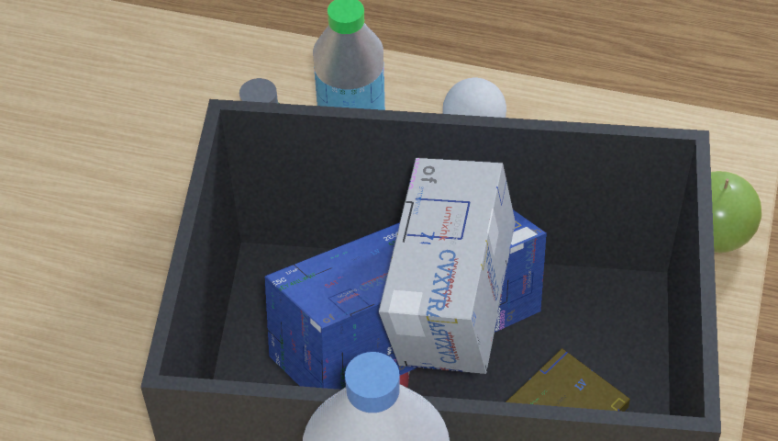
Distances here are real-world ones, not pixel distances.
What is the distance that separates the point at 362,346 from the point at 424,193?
11.6 centimetres

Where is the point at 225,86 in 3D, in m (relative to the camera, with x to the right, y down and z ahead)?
(-0.152, -0.124, 1.392)

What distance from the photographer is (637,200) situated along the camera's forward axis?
1178mm

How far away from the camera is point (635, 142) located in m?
1.125

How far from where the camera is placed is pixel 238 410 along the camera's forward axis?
1002 mm

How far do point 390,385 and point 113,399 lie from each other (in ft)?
1.396

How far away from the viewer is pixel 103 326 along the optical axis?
1.228 m

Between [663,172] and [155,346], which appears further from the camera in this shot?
[663,172]

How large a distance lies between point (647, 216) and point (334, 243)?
0.262 metres

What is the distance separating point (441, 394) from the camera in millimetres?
1178

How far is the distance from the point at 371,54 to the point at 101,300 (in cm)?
30.4

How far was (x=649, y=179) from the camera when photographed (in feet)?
3.795

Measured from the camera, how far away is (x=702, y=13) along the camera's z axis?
238.6 cm

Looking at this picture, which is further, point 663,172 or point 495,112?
point 495,112

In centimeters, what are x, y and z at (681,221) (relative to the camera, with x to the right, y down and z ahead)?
(22.9, 0.1, 117.4)

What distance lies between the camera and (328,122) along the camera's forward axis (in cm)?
114.3

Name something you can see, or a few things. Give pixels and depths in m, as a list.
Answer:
- box [449,265]: 1.008 m
